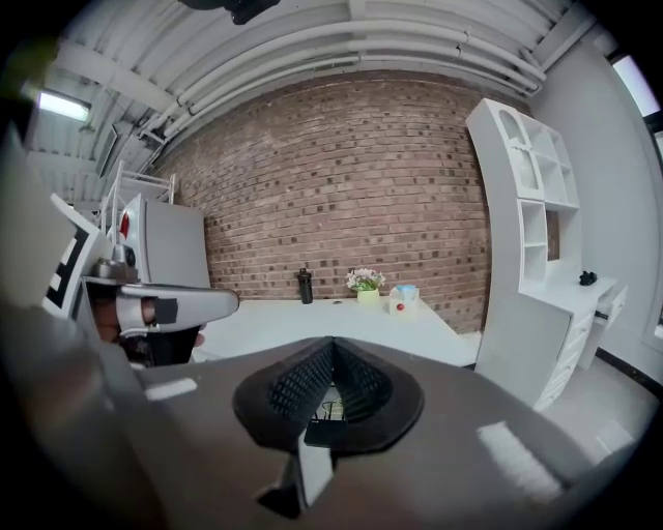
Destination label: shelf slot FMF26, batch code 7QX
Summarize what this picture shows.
A wide fisheye view from a gripper shows a room with a brick wall, a white work surface holding a dark bottle, flowers and a small container, a tall white shelving unit on the right, and white pipes along the ceiling.
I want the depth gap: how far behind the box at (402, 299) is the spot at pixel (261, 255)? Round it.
42 centimeters
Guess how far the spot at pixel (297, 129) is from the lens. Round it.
89 centimeters
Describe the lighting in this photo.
The room is brightly and fairly evenly lit, while the corners of the fisheye view fall to black.
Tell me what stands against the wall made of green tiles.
The wall is not green tile but reddish-brown brick, and a white counter or table stands against it.
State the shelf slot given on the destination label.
The shelf slot is FMF26.
